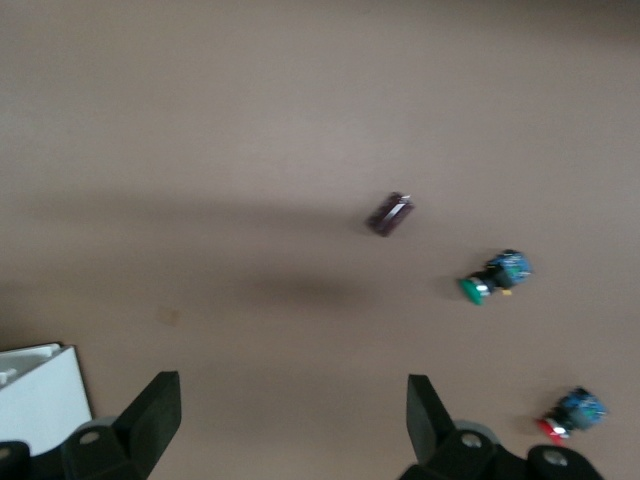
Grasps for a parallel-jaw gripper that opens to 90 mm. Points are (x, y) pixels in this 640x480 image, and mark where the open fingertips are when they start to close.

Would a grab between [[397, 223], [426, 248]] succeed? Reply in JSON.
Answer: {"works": false, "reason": "finger_hits_object"}

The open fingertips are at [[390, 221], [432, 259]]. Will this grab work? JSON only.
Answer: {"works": false, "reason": "finger_hits_object"}

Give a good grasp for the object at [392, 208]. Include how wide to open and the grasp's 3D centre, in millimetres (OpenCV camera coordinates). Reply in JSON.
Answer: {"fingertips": [[375, 200], [404, 226]], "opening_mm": 49, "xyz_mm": [83, -34, 477]}

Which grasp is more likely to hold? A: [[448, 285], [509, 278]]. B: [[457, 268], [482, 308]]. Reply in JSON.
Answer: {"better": "B", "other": "finger_hits_object"}

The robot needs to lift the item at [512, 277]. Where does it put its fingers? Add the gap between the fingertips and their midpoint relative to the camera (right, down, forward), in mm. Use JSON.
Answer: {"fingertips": [[489, 250], [516, 286]], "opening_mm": 60, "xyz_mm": [228, 35, 486]}

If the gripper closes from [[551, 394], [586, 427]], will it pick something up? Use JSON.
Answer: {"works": true}

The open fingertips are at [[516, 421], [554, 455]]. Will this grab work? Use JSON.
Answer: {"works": false, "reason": "misses"}

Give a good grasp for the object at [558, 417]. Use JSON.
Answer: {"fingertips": [[550, 393], [583, 431]]}

